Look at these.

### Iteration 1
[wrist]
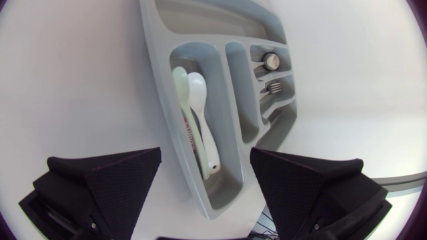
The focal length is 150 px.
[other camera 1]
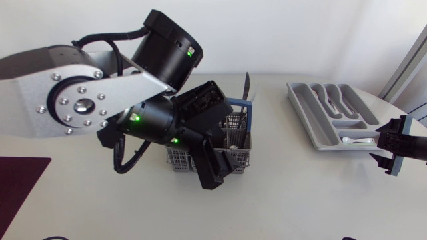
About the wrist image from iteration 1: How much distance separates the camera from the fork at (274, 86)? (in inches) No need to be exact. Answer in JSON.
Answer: {"value_in": 13}

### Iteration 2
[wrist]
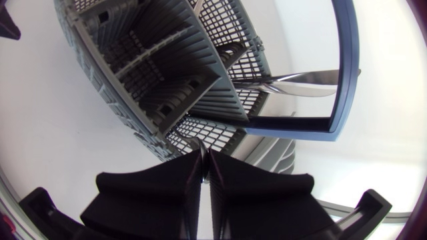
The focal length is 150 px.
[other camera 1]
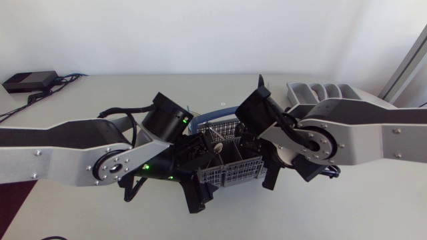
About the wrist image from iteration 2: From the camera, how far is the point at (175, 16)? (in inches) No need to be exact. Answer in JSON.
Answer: {"value_in": 4}
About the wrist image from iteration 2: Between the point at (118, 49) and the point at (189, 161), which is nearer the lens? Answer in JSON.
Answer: {"value": "point at (189, 161)"}
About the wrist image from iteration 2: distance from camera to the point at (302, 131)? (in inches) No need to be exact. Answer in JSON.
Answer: {"value_in": 4}
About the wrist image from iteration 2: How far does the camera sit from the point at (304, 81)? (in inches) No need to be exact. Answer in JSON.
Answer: {"value_in": 6}
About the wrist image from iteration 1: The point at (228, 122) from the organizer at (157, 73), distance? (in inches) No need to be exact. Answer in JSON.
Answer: {"value_in": 4}
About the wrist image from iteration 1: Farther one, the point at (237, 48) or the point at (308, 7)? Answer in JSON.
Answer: {"value": "point at (308, 7)"}
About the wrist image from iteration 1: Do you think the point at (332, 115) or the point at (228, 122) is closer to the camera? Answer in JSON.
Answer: {"value": "point at (228, 122)"}
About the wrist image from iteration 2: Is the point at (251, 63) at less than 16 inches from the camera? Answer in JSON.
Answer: {"value": true}
